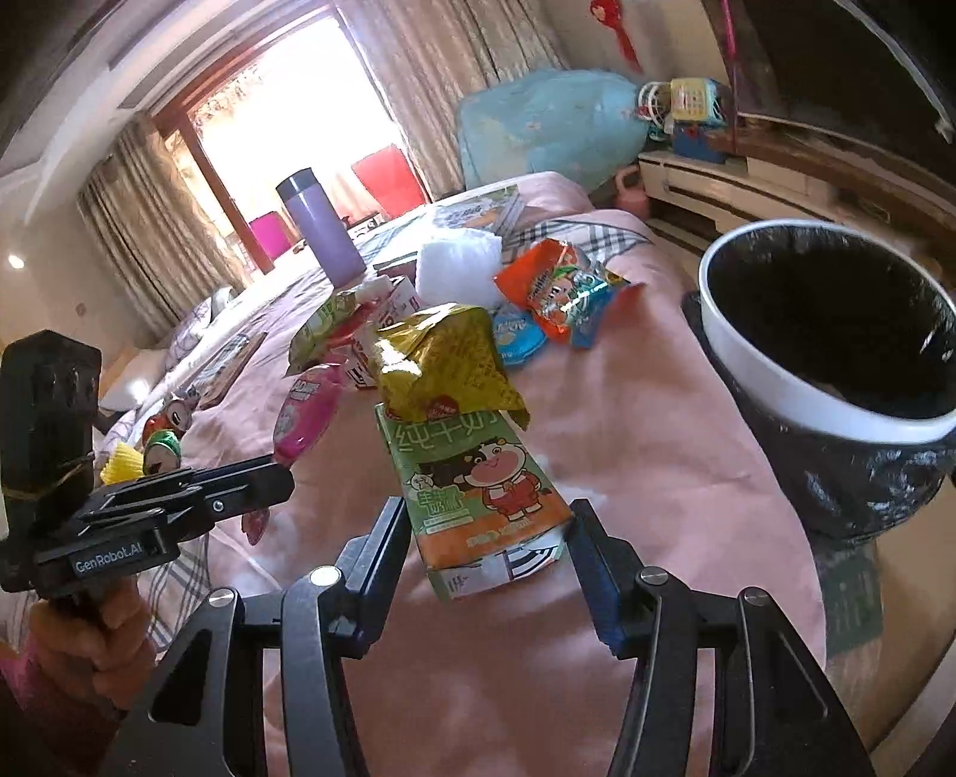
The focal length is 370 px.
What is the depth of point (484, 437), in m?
0.13
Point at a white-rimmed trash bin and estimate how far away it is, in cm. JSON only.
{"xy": [771, 377], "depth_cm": 11.0}
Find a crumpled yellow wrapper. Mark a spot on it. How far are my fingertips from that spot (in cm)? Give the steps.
Where the fingertips would meet: pixel (485, 512), depth ≈ 12.9 cm
Crumpled yellow wrapper: pixel (443, 359), depth ≈ 12.9 cm
Forward = object depth - fingertip depth = 12.9 - 12.9 = 0.0 cm
Right of the fingertips ≈ -1.5 cm
Down from the fingertips ≈ -5.5 cm
Straight-line distance = sqrt(forward^2 + right^2 + down^2) = sqrt(0.0^2 + (-1.5)^2 + (-5.5)^2) = 5.7 cm
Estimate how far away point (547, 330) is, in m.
0.20
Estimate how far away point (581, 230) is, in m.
0.29
